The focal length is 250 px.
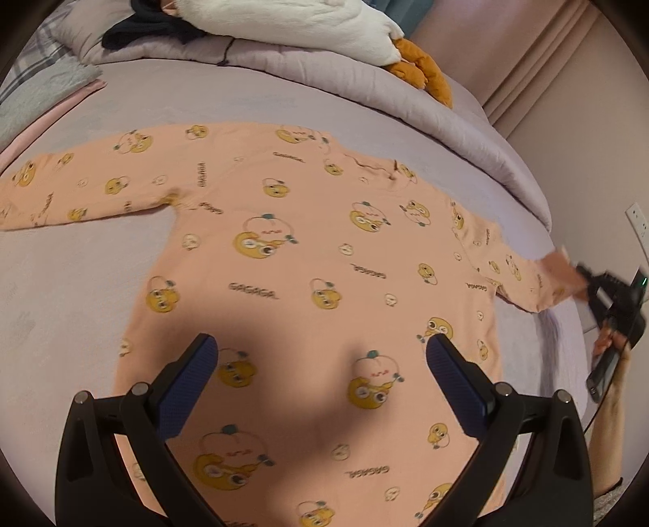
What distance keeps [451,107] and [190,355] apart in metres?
0.752

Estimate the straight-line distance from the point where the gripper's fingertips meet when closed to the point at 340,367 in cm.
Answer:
4.0

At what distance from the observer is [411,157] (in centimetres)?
34.8

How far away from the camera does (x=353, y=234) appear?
0.704 ft

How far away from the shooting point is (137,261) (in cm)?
13.6

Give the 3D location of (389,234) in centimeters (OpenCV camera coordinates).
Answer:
(6.2, -3.1, 23.3)

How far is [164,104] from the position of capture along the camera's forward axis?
8.68 inches

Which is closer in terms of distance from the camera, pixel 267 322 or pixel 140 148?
pixel 267 322

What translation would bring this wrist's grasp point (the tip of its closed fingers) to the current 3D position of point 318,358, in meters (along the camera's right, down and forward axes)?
(-0.003, 0.022, 0.022)

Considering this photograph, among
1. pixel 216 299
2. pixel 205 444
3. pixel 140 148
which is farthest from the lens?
pixel 140 148

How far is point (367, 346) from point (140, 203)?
0.659 feet

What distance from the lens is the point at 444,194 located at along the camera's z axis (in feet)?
1.057

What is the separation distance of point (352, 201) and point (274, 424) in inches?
7.86

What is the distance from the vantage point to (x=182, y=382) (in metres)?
0.072

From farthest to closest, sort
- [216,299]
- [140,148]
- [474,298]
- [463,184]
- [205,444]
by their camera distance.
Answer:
[463,184] > [474,298] > [140,148] > [216,299] > [205,444]

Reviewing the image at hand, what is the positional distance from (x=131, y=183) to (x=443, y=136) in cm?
52.3

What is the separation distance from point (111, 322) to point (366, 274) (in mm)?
188

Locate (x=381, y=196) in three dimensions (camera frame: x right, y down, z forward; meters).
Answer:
(0.061, -0.077, 0.258)

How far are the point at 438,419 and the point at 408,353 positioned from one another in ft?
0.207

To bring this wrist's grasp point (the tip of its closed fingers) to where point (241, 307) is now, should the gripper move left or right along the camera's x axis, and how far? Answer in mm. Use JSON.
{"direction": "left", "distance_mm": 51}

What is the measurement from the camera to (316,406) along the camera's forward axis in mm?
136

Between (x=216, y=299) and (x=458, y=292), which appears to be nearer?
(x=216, y=299)

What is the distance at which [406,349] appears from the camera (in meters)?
0.179

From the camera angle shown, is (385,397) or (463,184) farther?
(463,184)

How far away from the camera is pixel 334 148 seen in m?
0.270

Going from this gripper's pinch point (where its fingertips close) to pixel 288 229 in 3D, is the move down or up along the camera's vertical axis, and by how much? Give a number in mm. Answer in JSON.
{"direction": "up", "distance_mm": 64}

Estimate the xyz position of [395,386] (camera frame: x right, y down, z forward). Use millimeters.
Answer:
(51, 85, 160)
